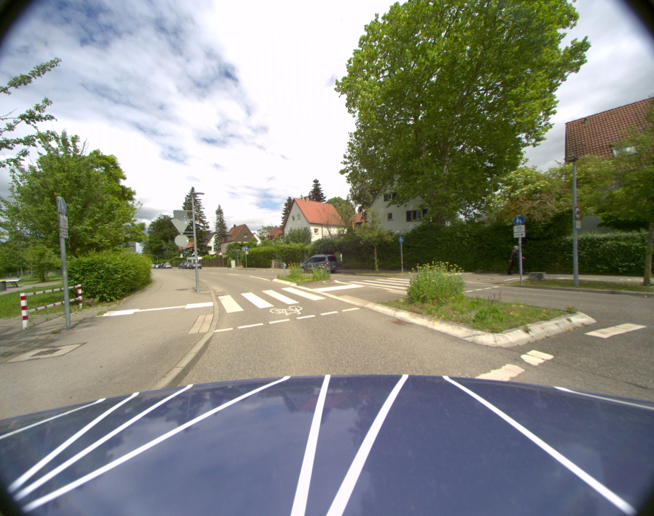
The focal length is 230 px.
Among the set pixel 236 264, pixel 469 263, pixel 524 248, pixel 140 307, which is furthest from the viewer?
pixel 236 264

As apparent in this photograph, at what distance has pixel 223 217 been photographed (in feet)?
250

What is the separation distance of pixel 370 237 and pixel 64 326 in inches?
608

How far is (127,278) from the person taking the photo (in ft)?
35.4

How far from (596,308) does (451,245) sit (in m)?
10.2

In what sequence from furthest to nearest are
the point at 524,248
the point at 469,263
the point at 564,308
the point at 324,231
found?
the point at 324,231 → the point at 469,263 → the point at 524,248 → the point at 564,308

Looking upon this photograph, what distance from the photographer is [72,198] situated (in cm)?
919

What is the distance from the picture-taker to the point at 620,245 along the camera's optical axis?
11230 millimetres

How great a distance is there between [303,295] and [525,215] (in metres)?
13.8

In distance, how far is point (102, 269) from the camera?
904 centimetres

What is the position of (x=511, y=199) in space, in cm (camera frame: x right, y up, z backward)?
(1126, 378, -1413)

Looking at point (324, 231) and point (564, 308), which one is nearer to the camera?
point (564, 308)

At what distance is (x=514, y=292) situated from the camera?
9.57 m

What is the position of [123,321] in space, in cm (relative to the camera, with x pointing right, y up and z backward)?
(-617, -185, -693)

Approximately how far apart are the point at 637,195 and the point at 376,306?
9950mm

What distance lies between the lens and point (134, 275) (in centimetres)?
1213

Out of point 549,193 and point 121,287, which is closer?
point 121,287

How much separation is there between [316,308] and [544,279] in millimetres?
11174

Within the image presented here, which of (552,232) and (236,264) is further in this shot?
(236,264)

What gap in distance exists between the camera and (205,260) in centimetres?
5666

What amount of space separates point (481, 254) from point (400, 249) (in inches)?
227

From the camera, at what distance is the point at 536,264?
1353cm

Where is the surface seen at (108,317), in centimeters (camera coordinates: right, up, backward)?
(-714, -185, -746)
